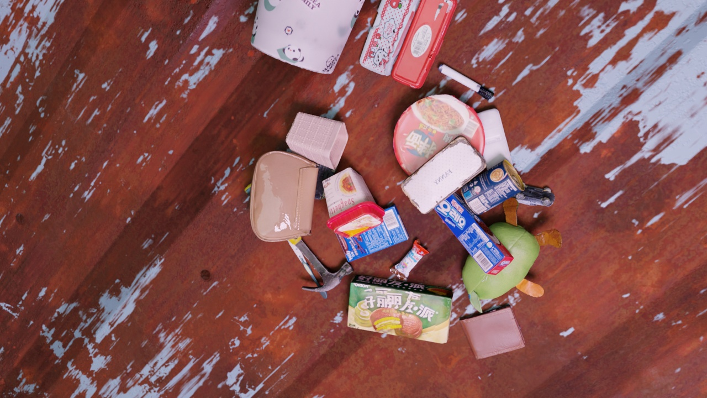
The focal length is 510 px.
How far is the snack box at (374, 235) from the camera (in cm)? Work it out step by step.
Endpoints: (342, 248), (402, 222)
Real size ≈ 15.5 cm
Apparent size = √((402 − 342)² + (248 − 222)²) = 65 px
Depth = focal length × real size ÷ apparent size = 510 × 15.5 ÷ 65 = 121.6 cm
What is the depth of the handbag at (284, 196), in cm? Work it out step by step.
Endpoints: (283, 151), (283, 241)
Real size ≈ 20.4 cm
Apparent size = 241 − 151 = 90 px
Depth = focal length × real size ÷ apparent size = 510 × 20.4 ÷ 90 = 115.6 cm
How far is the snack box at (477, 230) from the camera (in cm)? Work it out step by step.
Endpoints: (445, 199), (503, 269)
Real size ≈ 19.3 cm
Apparent size = √((503 − 445)² + (269 − 199)²) = 91 px
Depth = focal length × real size ÷ apparent size = 510 × 19.3 ÷ 91 = 108.2 cm
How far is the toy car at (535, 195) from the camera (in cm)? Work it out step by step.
Endpoints: (515, 195), (555, 198)
Real size ≈ 8.4 cm
Apparent size = √((555 − 515)² + (198 − 195)²) = 40 px
Depth = focal length × real size ÷ apparent size = 510 × 8.4 ÷ 40 = 107.1 cm
